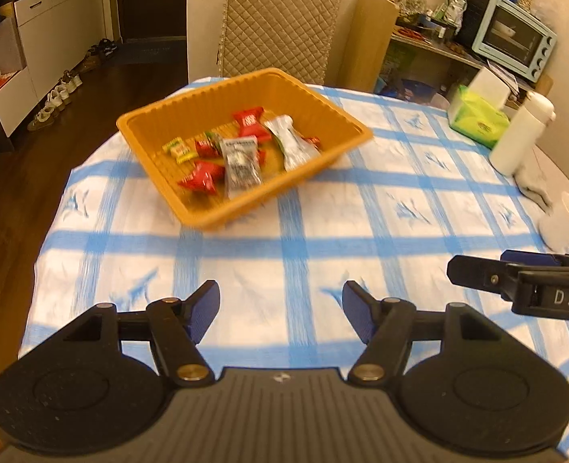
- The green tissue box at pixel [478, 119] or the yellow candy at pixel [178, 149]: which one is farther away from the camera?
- The green tissue box is the farther one.
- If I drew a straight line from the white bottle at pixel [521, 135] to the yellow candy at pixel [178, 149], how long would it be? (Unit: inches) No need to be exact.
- Around 24 inches.
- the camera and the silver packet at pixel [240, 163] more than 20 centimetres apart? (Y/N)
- Y
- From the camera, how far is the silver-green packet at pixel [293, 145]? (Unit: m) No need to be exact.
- 0.40 metres or so.
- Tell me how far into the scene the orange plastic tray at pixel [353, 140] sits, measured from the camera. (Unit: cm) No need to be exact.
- Depth: 36 centimetres.
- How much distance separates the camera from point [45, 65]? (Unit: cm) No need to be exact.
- 138 centimetres or so.
